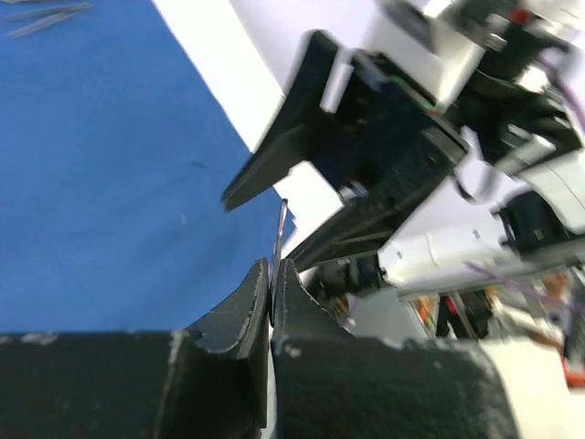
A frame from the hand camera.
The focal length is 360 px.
(1) Looking at this photo, what's the depth of point (515, 344)?
(a) 1.894 meters (b) 1.341 meters
Solution: a
(2) Looking at this photo, what's the depth of point (168, 271)?
(a) 0.447 meters (b) 0.626 meters
Solution: a
(3) Looking at this photo, what's the depth of point (63, 179)?
(a) 0.201 meters (b) 0.381 meters
Solution: b
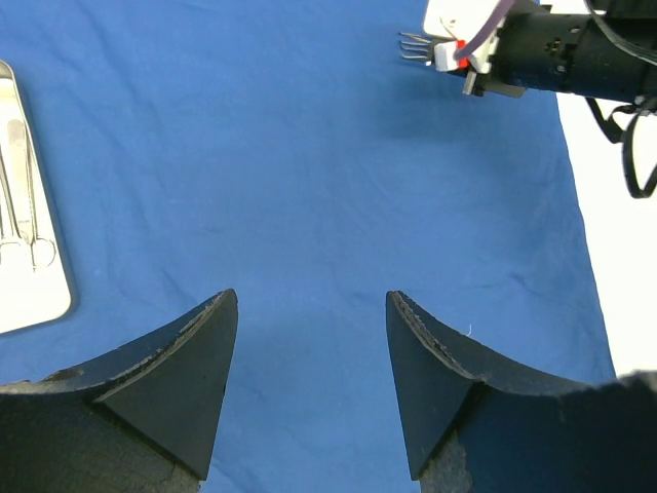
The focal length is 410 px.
(4) Looking at this photo, what's the depth of point (337, 313)?
(a) 0.716 meters (b) 0.216 meters (c) 0.393 meters
Solution: c
(5) Looking at this photo, what's the depth of point (569, 175)?
(a) 0.529 meters (b) 2.281 meters (c) 1.099 meters
Solution: a
(6) Looking at this photo, what's the depth of point (54, 145)?
(a) 1.105 meters (b) 0.598 meters (c) 0.324 meters (d) 2.041 meters
Solution: c
